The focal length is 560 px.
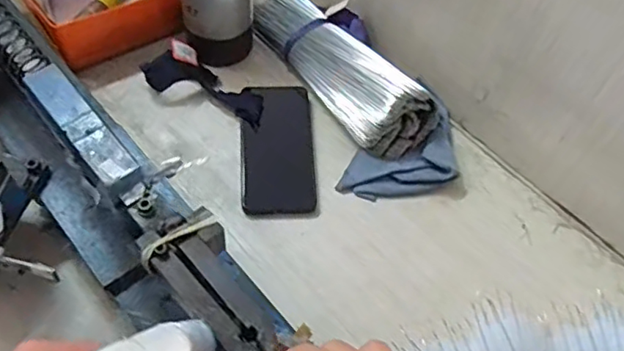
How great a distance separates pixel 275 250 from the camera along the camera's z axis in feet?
1.796

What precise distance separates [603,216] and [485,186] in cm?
11.7

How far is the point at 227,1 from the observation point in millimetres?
618

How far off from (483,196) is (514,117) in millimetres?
87

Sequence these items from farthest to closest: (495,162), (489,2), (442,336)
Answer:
(495,162)
(489,2)
(442,336)

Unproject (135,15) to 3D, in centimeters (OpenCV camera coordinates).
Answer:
(-20.2, -18.2, 63.9)

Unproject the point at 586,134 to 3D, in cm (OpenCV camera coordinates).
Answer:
(25.7, -3.8, 53.4)

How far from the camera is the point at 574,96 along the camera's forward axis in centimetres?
52.5

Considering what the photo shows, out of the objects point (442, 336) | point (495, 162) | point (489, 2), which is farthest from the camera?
point (495, 162)

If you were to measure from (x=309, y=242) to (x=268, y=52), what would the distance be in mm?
260

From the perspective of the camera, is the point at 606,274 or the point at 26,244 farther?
the point at 606,274

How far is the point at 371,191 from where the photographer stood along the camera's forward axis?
0.589 metres

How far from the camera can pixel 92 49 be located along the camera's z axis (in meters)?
0.641

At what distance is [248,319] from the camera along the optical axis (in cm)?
33.5

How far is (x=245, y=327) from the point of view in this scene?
0.334 m

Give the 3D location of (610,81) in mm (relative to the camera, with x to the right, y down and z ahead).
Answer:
(255, -79, 491)

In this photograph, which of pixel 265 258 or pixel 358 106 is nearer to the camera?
pixel 265 258

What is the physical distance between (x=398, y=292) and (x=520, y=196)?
0.587 ft

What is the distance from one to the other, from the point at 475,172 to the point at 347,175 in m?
0.143

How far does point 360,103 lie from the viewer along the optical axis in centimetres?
59.7

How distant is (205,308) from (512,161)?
407 millimetres

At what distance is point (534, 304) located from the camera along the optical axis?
1.742 ft

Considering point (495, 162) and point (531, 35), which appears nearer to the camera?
point (531, 35)
